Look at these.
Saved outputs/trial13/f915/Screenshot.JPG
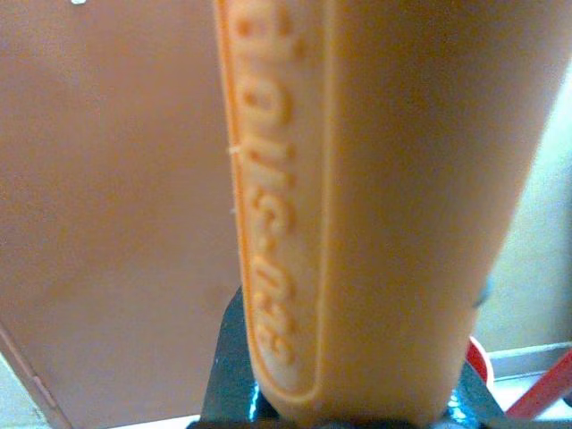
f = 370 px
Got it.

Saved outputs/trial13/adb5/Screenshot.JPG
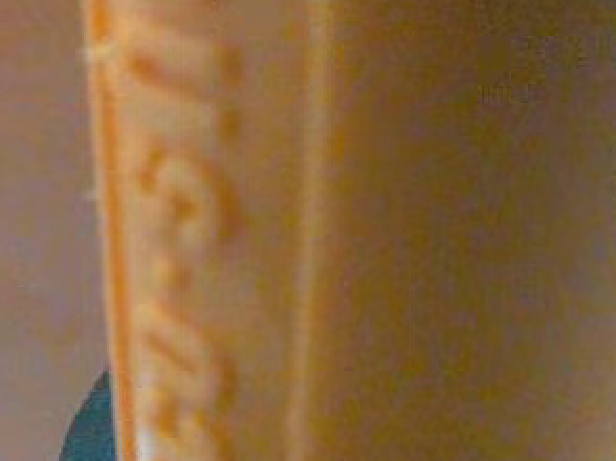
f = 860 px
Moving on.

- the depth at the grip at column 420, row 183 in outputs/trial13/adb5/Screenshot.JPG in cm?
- Roughly 5.0 cm.
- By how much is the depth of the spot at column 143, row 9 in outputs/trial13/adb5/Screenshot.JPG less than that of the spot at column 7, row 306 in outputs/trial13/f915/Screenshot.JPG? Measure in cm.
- 69.5 cm.
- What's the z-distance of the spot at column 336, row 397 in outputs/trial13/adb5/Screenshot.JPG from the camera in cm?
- Roughly 5.7 cm.
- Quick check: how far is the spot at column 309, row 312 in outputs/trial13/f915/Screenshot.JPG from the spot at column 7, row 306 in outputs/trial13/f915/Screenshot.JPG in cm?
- Roughly 92.2 cm.
